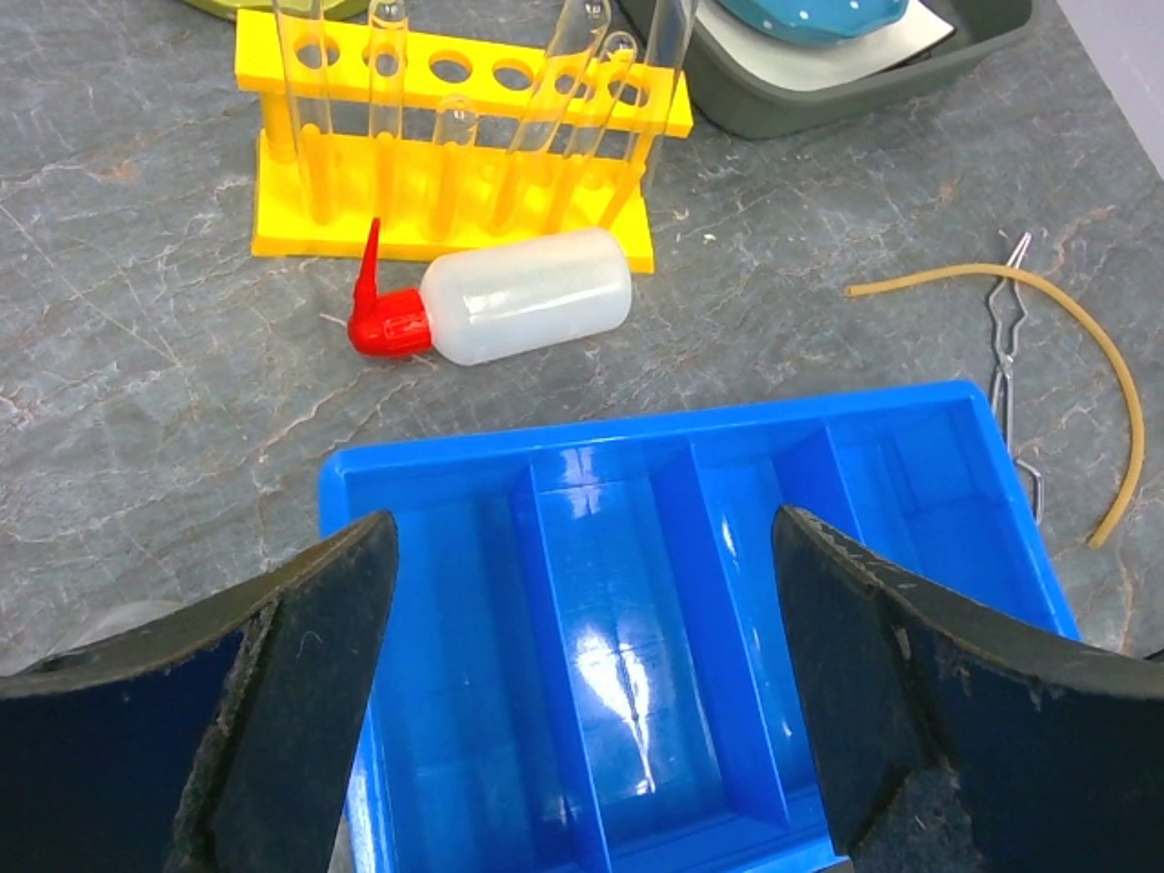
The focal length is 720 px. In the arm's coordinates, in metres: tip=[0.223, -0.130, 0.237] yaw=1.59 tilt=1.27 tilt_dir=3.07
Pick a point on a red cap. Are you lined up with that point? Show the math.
Red cap: at (386, 326)
Going straight down, the gripper lands at: (467, 640)
Gap right in the image ~ -0.053 m
Gap up in the image ~ 0.145 m
Image right, in the arm's axes = (cos(yaw), sin(yaw)) = (cos(1.59), sin(1.59)) = (-0.019, 1.000)
Image up, in the arm's axes = (-sin(yaw), cos(yaw)) = (-1.000, -0.019)
Move = gap right * image right + gap up * image up = -0.053 * (-0.019, 1.000) + 0.145 * (-1.000, -0.019) = (-0.144, -0.056) m
New position = tip + move = (0.223, -0.130) + (-0.144, -0.056) = (0.079, -0.186) m
Length of the move = sqrt((-0.144)**2 + (-0.056)**2) = 0.155 m
Lined up (within 0.02 m)? 0.155 >= 0.02, so no
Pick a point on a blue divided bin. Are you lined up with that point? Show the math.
Blue divided bin: at (579, 526)
Going straight down, the gripper lands at: (467, 640)
Gap right in the image ~ 0.056 m
Gap up in the image ~ 0.061 m
Image right, in the arm's axes = (cos(yaw), sin(yaw)) = (cos(1.59), sin(1.59)) = (-0.019, 1.000)
Image up, in the arm's axes = (-sin(yaw), cos(yaw)) = (-1.000, -0.019)
Move = gap right * image right + gap up * image up = 0.056 * (-0.019, 1.000) + 0.061 * (-1.000, -0.019) = (-0.062, 0.055) m
New position = tip + move = (0.223, -0.130) + (-0.062, 0.055) = (0.161, -0.075) m
Length of the move = sqrt((-0.062)**2 + 0.055**2) = 0.083 m
Lined up (within 0.02 m)? 0.083 >= 0.02, so no
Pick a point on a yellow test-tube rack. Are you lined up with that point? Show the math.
Yellow test-tube rack: at (288, 228)
Going straight down, the gripper lands at: (467, 640)
Gap right in the image ~ -0.112 m
Gap up in the image ~ 0.212 m
Image right, in the arm's axes = (cos(yaw), sin(yaw)) = (cos(1.59), sin(1.59)) = (-0.019, 1.000)
Image up, in the arm's axes = (-sin(yaw), cos(yaw)) = (-1.000, -0.019)
Move = gap right * image right + gap up * image up = -0.112 * (-0.019, 1.000) + 0.212 * (-1.000, -0.019) = (-0.210, -0.116) m
New position = tip + move = (0.223, -0.130) + (-0.210, -0.116) = (0.013, -0.246) m
Length of the move = sqrt((-0.210)**2 + (-0.116)**2) = 0.240 m
Lined up (within 0.02 m)? 0.240 >= 0.02, so no
